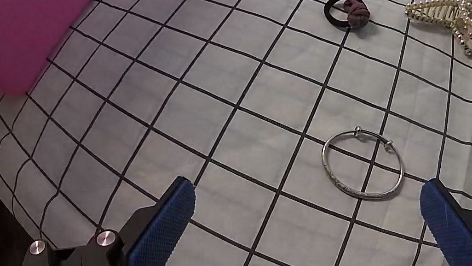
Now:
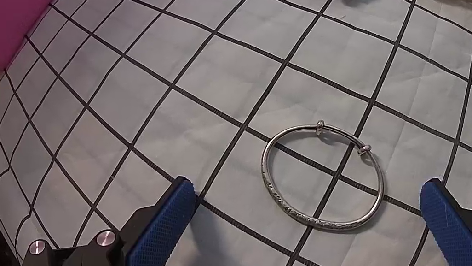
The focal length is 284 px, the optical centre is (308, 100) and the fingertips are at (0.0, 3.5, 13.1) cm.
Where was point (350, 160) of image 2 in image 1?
[379, 151]
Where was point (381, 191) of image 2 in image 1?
[401, 170]
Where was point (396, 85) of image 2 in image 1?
[402, 98]
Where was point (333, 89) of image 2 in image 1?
[361, 103]
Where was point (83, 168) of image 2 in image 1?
[159, 182]
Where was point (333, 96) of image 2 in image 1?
[361, 108]
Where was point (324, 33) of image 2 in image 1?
[347, 61]
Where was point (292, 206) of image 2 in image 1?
[347, 186]
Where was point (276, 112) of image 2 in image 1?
[324, 121]
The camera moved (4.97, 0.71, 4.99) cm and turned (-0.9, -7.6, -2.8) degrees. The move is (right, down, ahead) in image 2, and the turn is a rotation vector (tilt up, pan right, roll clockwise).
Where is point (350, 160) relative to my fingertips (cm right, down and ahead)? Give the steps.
Same point in image 1: (379, 151)
Lens distortion: small
Without the rotation = (379, 151) rotated by (0.9, 7.6, 2.8) degrees = (418, 153)
Parallax in x = 418 − 350 = 68 px
Pixels from centre = 418 − 308 = 110 px
Depth = (focal length × move right − pixels from centre × move ahead) / parallax = (284 × 4.97 − 110 × 4.99) / 68 = (1411.48 − 548.9) / 68 = 862.58 / 68 = 12.7 cm
Right of the camera = (x − centre x) × depth / focal length = (350 − 308) × 12.7 / 284 = 1.9 cm
Down from the camera = (y − centre y) × depth / focal length = (160 − 100) × 12.7 / 284 = 2.7 cm
Offset = (right, down, depth) − fingertips = (1.9, 2.7, 12.7) − (0.0, 3.5, 13.1) = (1.9, -0.8, -0.4) cm
Between the fingers? yes
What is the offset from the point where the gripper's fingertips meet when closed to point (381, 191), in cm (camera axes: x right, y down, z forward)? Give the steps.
Same point in image 1: (401, 170)
Lens distortion: too large to triangulate
Depth by eye ≈ 11.5 cm
Right of the camera ≈ 3.1 cm
Down from the camera ≈ 3.9 cm
Offset = (right, down, depth) − fingertips = (3.1, 3.9, 11.5) − (0.0, 3.5, 13.1) = (3.1, 0.4, -1.6) cm
Between the fingers? maybe
